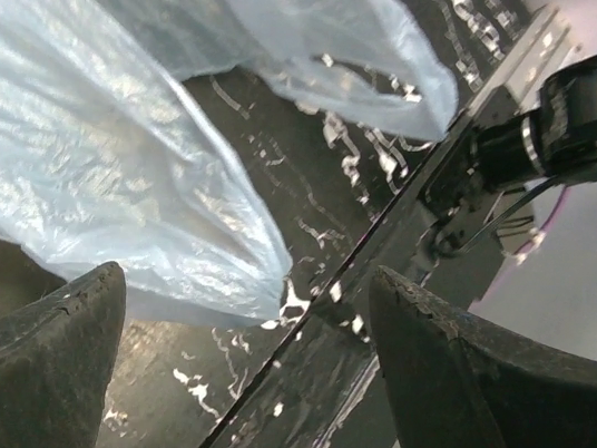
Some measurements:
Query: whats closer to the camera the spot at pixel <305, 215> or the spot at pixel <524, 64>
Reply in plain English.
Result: The spot at pixel <305, 215> and the spot at pixel <524, 64> differ in depth, and the closer of them is the spot at pixel <305, 215>.
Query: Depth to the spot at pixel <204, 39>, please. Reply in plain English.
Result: The estimated depth of the spot at pixel <204, 39> from the camera is 32.8 centimeters.
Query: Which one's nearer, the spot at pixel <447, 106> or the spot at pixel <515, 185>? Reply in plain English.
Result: Of the spot at pixel <447, 106> and the spot at pixel <515, 185>, the shallower in depth is the spot at pixel <447, 106>.
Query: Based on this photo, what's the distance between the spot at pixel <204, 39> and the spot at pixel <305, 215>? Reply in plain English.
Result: A string stretched from the spot at pixel <204, 39> to the spot at pixel <305, 215> would measure 14.4 centimeters.
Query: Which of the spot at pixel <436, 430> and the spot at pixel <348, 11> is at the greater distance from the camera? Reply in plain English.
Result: Of the spot at pixel <436, 430> and the spot at pixel <348, 11>, the more remote from the camera is the spot at pixel <348, 11>.
